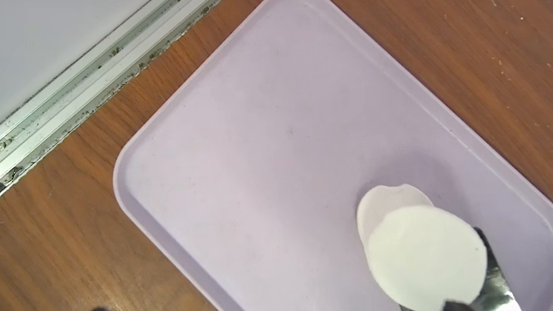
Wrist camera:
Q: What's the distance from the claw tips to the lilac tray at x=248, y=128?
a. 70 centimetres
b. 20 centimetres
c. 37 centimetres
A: b
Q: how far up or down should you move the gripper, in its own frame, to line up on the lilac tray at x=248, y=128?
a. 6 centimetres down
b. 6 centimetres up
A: a
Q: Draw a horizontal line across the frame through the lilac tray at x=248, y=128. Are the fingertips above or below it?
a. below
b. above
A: a
